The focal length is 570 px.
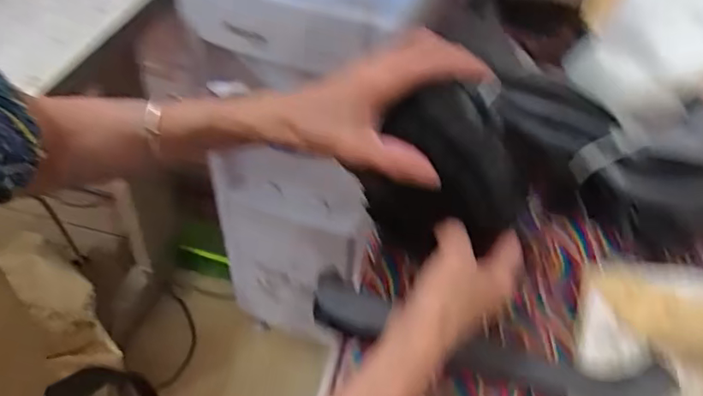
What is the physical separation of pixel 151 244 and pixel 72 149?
909 millimetres

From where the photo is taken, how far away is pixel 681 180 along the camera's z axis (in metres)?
0.497

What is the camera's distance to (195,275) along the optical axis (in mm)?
1322

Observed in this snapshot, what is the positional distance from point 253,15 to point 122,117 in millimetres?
252

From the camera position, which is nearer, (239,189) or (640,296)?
(640,296)

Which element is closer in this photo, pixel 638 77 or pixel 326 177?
pixel 638 77

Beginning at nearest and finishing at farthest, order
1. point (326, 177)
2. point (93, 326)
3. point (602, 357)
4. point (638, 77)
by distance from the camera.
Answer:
point (602, 357), point (638, 77), point (326, 177), point (93, 326)

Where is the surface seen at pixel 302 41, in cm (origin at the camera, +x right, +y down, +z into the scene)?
(-5.5, -17.5, 64.7)

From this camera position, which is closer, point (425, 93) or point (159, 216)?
point (425, 93)

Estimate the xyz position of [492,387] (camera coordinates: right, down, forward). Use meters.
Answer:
(0.108, 0.145, 0.434)

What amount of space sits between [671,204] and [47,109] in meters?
0.538

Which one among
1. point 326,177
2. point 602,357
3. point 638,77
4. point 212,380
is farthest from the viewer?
point 212,380

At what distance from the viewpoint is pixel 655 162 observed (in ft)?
1.643

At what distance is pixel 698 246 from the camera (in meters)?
0.538

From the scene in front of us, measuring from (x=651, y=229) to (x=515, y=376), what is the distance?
206mm

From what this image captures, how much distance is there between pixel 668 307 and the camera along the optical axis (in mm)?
479

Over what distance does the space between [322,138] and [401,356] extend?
16.2 cm

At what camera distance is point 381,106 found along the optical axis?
42.3cm

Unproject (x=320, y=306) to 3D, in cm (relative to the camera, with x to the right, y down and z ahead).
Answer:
(-2.6, 9.0, 47.7)

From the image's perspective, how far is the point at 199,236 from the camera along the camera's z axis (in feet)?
4.375

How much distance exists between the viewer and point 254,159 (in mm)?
922

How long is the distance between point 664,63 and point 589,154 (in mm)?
124

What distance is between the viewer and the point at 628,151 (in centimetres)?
51.0
